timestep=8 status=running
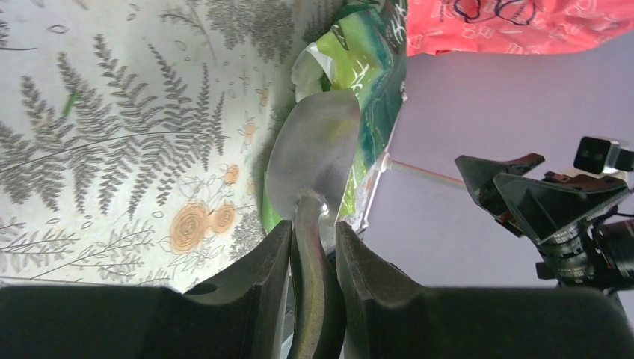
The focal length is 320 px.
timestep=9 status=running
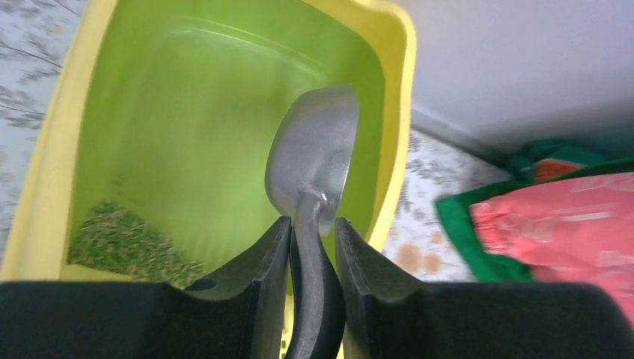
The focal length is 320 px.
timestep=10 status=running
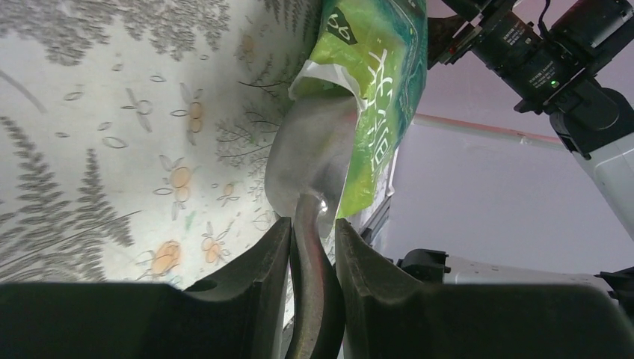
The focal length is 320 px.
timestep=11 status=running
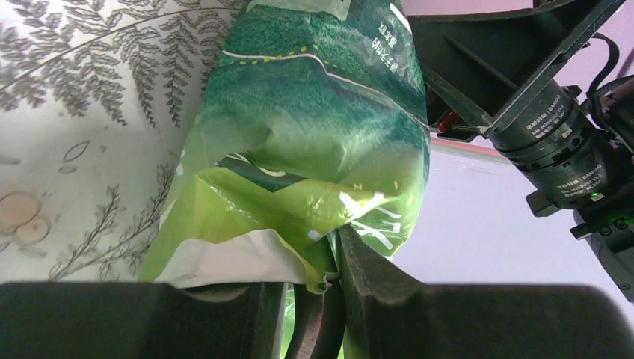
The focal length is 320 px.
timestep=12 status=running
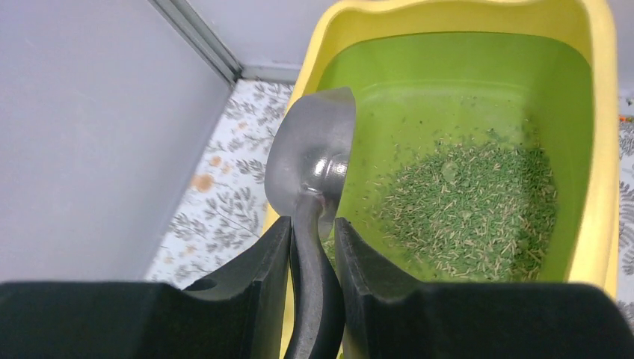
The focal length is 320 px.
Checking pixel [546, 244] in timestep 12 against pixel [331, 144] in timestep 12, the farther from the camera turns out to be pixel [546, 244] in timestep 12.
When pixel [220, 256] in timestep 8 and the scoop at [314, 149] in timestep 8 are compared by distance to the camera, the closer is the scoop at [314, 149] in timestep 8.
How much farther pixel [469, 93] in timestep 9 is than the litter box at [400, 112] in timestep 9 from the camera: 9.8 cm.
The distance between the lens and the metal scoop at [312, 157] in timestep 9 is 15.6 cm.
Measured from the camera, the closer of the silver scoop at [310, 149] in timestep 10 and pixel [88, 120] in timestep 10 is pixel [88, 120] in timestep 10.
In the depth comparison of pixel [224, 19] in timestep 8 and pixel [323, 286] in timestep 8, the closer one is pixel [323, 286] in timestep 8.
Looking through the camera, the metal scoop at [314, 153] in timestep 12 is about 15.9 cm away.
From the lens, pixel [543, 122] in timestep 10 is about 64.2 cm away.
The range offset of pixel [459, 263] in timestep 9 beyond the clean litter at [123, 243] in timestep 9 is 18.2 cm.
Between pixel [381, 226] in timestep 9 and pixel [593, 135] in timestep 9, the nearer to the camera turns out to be pixel [381, 226] in timestep 9.
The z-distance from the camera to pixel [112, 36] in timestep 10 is 12.5 cm.
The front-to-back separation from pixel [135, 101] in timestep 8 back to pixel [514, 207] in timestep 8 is 15.4 cm.
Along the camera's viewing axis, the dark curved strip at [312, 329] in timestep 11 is 9.4 cm out.
